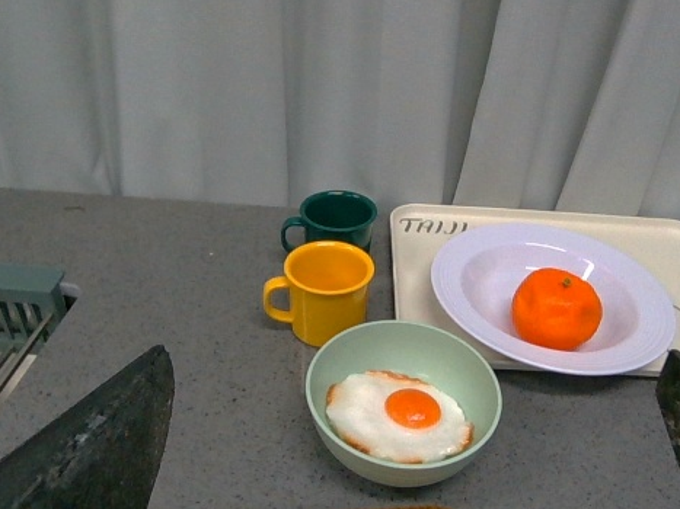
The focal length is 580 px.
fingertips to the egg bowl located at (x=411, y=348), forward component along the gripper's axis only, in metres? Approximately 0.287 metres.
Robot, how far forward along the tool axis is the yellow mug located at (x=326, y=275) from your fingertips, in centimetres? Approximately 37.5 centimetres.
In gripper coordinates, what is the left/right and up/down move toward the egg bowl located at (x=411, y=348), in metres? Right by 0.033 metres / down by 0.224 metres.
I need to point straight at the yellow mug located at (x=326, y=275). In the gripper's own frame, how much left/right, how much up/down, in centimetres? Left by 3.7 centimetres / down by 21.0 centimetres.
